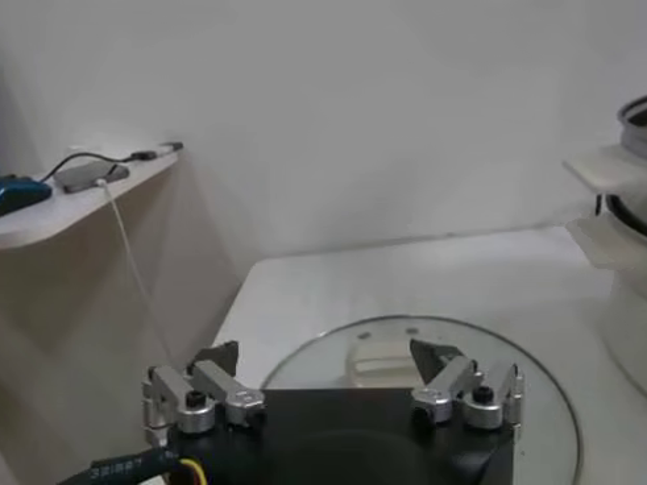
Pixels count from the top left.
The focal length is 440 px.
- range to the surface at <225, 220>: 76 centimeters
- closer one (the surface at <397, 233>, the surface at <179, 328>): the surface at <397, 233>
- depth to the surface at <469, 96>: 64 centimeters
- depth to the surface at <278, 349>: 52 centimeters
